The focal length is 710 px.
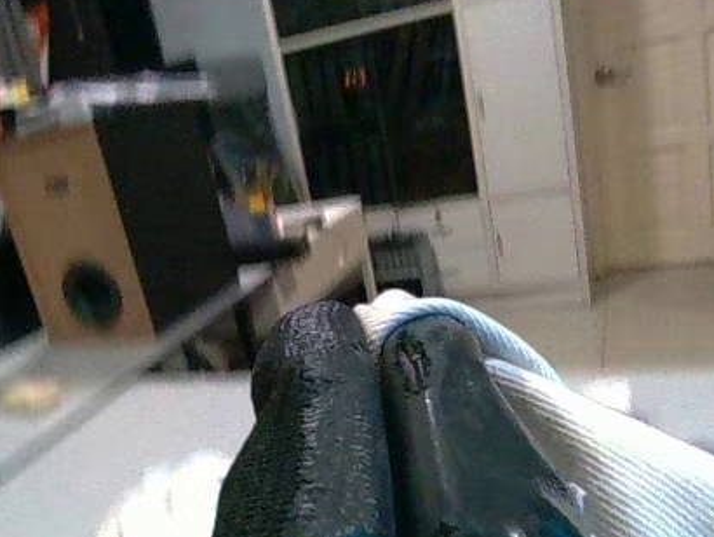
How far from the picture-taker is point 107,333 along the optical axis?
40.43 inches

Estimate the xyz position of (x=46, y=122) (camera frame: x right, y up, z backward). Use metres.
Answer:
(-0.433, 0.202, -0.959)

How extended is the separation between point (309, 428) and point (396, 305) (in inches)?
1.34

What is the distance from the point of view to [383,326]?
0.296 ft

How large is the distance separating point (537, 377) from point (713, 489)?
0.02m

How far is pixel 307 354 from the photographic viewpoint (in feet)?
0.26

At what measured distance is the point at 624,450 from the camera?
0.09 meters

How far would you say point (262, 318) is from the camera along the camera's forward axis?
4.377ft

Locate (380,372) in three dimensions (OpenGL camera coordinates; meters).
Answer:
(0.003, -0.012, -0.081)

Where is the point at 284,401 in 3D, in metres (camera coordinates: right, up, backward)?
(-0.007, -0.013, -0.070)

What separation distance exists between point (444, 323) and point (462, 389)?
0.054 ft

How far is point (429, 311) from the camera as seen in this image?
3.70 inches

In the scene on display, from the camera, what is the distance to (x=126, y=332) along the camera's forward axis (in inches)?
39.98

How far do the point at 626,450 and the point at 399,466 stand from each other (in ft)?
0.12

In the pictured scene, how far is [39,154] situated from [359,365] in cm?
101.4

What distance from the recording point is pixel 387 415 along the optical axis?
0.07m

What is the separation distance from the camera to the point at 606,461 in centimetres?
8.6
